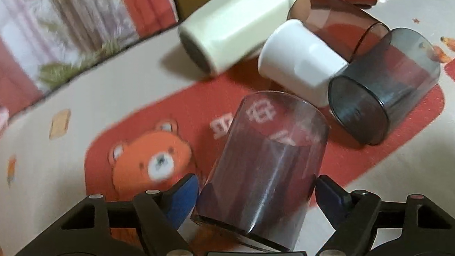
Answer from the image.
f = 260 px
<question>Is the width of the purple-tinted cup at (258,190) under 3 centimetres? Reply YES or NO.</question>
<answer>NO</answer>
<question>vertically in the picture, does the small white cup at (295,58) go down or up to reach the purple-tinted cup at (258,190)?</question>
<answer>down</answer>
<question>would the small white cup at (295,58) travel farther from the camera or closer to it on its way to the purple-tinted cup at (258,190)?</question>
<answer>closer</answer>
